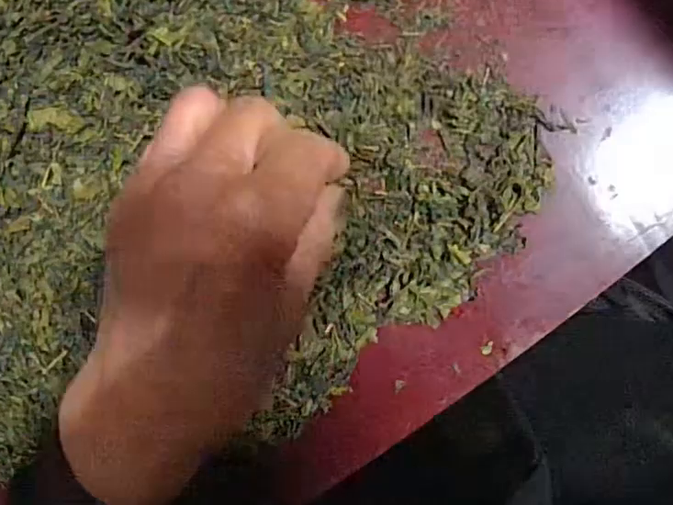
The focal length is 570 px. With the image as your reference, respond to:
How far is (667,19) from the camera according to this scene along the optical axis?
21.7cm

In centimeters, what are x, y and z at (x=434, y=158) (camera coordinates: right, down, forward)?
(4.1, -4.0, 23.6)

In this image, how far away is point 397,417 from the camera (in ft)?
0.831

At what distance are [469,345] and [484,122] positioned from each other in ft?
0.324

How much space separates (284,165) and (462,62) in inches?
4.36

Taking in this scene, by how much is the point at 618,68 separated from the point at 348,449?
0.722 ft

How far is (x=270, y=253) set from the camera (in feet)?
0.521

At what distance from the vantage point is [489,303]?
0.242 metres

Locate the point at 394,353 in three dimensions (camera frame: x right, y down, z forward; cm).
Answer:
(2.6, 4.5, 24.9)

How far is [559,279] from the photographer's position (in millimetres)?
237

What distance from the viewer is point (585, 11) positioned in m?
0.224

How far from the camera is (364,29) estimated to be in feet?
0.779

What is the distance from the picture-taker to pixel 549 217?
0.234 m

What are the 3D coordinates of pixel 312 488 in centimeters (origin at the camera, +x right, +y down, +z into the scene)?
(-1.4, 11.9, 26.9)

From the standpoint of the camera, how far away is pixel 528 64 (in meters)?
0.230
